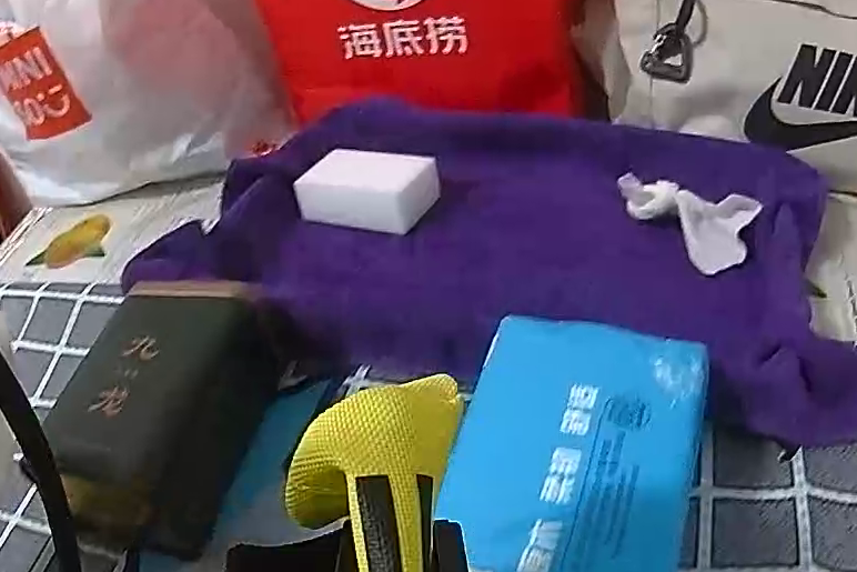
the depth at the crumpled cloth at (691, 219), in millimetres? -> Looks like 363 millimetres.
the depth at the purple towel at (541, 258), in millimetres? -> Looks like 386 millimetres.
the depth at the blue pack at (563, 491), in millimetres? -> Looks like 220 millimetres.
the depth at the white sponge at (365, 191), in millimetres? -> Looks like 416 millimetres.
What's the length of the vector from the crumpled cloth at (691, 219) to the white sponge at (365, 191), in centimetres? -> ~19.8 centimetres
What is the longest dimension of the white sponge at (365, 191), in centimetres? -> Probably 9.7 centimetres.
